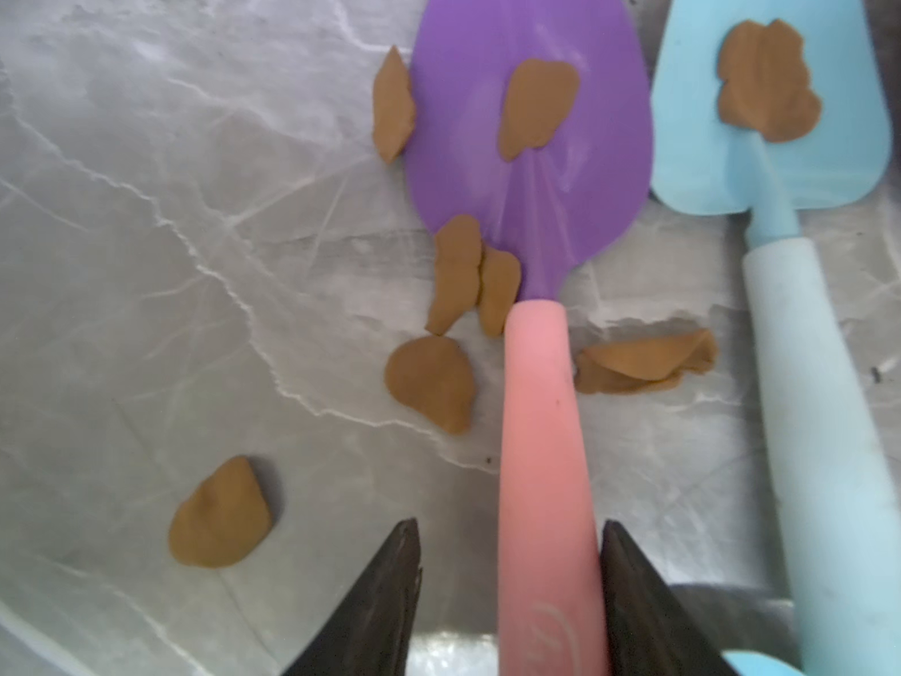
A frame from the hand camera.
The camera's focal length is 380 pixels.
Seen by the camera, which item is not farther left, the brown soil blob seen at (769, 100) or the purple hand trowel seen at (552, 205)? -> the brown soil blob
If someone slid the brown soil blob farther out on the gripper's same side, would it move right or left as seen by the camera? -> right
